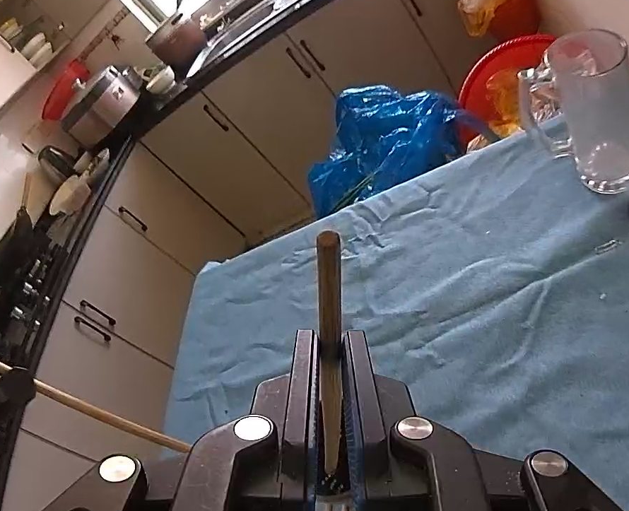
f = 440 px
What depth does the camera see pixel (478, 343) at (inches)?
approximately 14.7 in
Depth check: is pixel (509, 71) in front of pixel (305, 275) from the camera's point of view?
no
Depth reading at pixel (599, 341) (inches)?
approximately 11.9 in
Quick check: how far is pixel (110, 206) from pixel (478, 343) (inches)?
approximately 50.9 in
